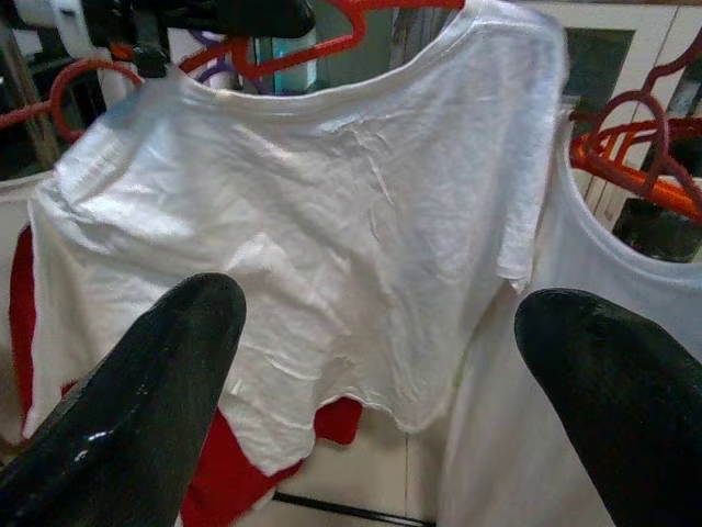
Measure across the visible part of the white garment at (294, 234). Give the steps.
Real size ≈ 41.6 cm
Edges: (34, 228), (532, 240)
Apparent size = √((532 − 34)² + (240 − 228)²) = 498 px
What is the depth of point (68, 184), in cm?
30.4
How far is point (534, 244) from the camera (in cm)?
42.8
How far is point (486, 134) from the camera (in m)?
0.389
